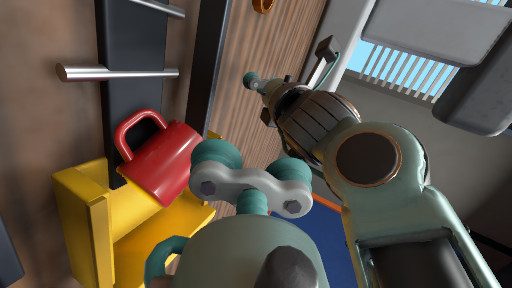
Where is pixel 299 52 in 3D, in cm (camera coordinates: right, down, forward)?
(17.6, -37.1, 82.0)

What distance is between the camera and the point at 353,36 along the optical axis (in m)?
0.829

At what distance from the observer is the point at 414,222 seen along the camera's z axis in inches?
4.81

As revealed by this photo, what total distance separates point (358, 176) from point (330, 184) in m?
0.024

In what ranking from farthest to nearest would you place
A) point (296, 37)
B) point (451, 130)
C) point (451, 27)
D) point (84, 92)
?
point (451, 130) → point (451, 27) → point (296, 37) → point (84, 92)

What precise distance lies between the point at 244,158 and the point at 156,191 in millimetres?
545

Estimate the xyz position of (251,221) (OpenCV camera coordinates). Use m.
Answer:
(-0.001, 0.024, 0.063)

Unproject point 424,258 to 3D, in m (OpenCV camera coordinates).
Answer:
(0.099, 0.067, 0.119)

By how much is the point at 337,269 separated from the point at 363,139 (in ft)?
6.723

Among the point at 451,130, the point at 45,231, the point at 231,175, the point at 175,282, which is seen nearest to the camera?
the point at 175,282

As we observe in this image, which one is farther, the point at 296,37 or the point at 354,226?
the point at 296,37

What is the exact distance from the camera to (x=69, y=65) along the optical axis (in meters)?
0.168

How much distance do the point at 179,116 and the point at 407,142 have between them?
305 millimetres

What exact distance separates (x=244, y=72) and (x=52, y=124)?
0.361m

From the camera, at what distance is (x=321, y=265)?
0.064 m

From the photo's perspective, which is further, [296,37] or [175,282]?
[296,37]

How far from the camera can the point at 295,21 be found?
628mm

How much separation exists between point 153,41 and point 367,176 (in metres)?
0.246

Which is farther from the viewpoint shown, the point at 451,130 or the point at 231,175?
the point at 451,130

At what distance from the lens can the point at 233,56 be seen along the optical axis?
0.402m

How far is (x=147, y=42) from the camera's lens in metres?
0.215

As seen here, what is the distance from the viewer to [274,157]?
1384 mm

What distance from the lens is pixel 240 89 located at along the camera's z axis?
49.1 cm
